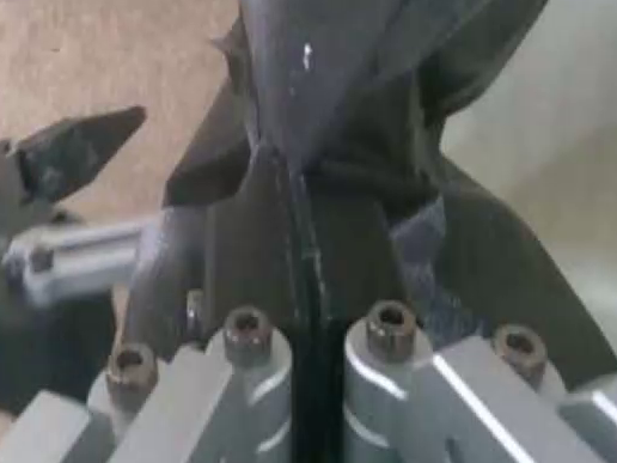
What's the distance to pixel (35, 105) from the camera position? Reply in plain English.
Measured from the camera, pixel (35, 105) is 64.8 centimeters away.
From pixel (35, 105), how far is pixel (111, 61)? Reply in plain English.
Measured point to point, pixel (35, 105) and pixel (111, 61) are 10.5 centimeters apart.
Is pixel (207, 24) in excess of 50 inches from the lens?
No.
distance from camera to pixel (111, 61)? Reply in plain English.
The z-distance from the camera to pixel (111, 61) is 63.5 centimeters.
